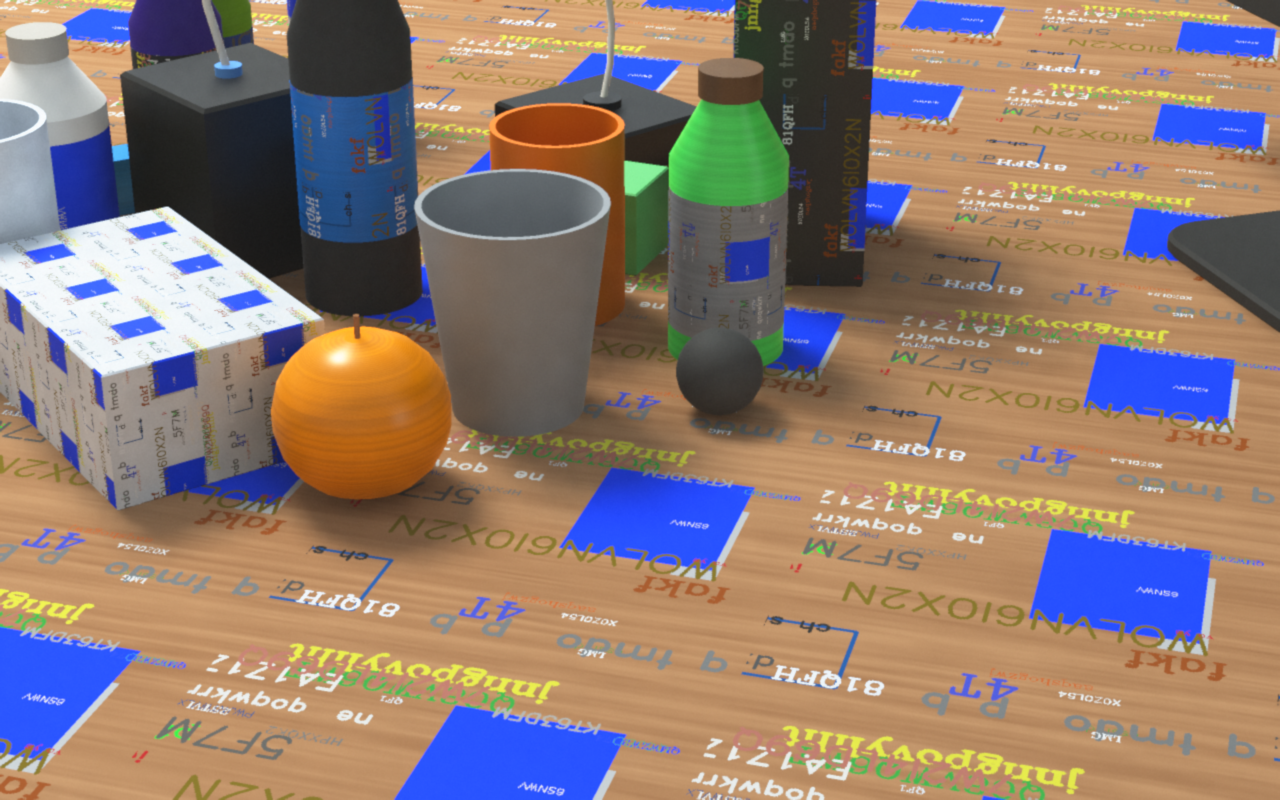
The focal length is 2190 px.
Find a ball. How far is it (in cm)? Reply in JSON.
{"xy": [719, 371], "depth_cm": 97.9}
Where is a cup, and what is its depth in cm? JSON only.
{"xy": [514, 293], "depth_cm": 94.3}
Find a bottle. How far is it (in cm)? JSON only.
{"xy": [728, 214], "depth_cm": 100.9}
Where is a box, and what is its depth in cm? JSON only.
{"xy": [146, 352], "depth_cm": 91.4}
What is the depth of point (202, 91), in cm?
110.9
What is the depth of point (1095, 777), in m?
0.754
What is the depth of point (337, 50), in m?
1.042
